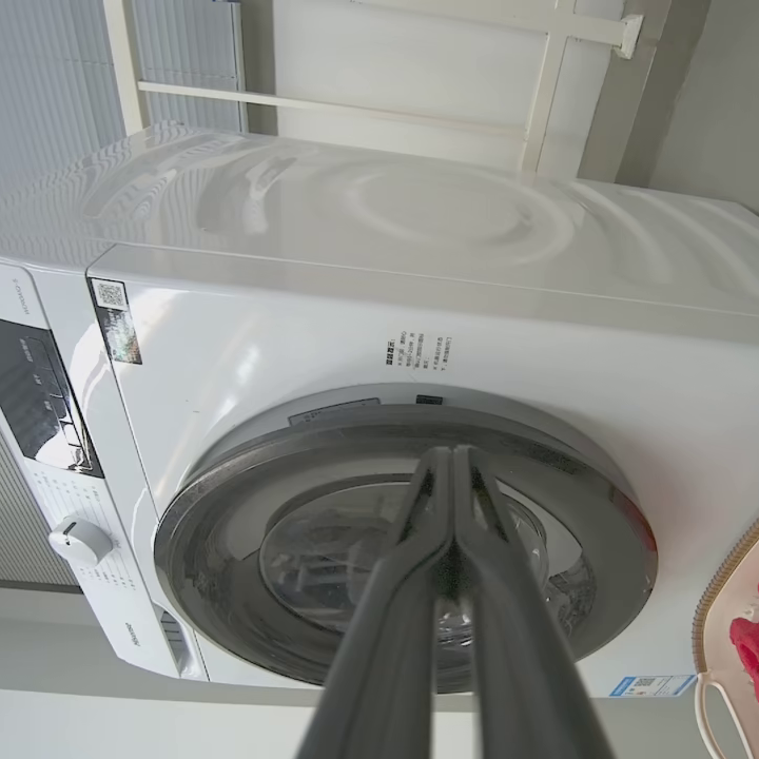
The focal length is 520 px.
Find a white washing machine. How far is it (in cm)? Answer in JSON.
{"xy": [261, 312], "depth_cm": 37.5}
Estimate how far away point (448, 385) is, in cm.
40.7
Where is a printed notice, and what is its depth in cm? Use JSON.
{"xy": [421, 349], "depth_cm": 39.0}
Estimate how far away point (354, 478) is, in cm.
43.4
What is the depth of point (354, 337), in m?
0.385
